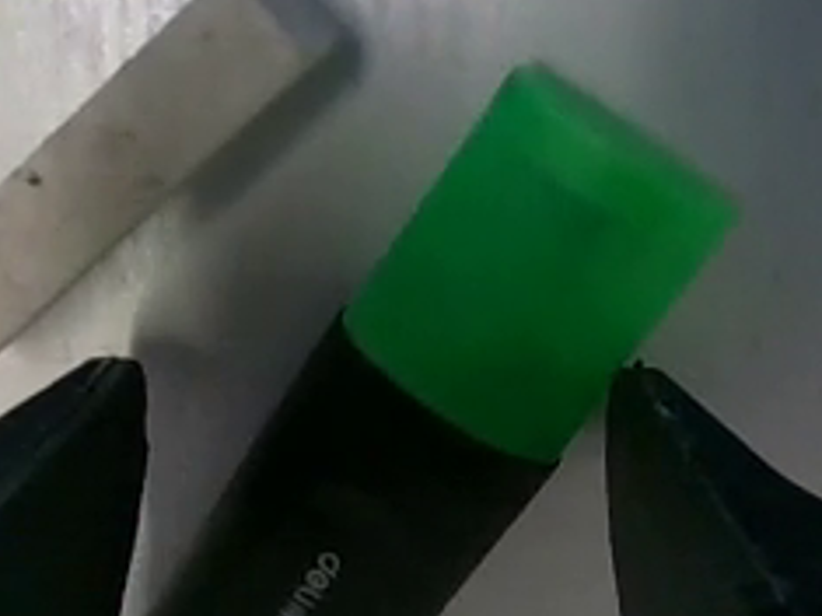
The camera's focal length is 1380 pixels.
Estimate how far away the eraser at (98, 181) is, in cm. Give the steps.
Actual size ≈ 1.1 cm
Endpoints: (57, 135), (136, 224)
Size in pixels = sqrt((136 - 57)^2 + (224 - 135)^2) = 119 px
Depth = focal length * actual size / size in pixels = 1380 * 1.1 / 119 = 12.8 cm
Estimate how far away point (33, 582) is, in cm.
11.0
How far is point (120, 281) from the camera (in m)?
0.15
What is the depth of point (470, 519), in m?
0.14
